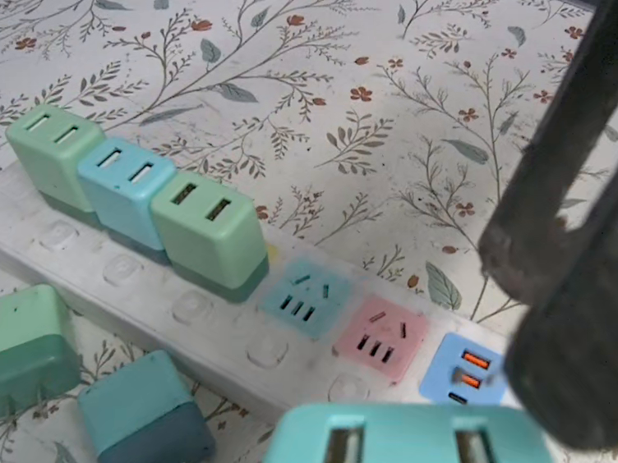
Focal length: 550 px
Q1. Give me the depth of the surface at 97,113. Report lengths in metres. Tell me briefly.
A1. Estimated at 0.412 m.

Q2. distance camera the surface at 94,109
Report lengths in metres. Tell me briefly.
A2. About 0.416 m.

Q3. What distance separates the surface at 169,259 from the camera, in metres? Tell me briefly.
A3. About 0.270 m from the camera.

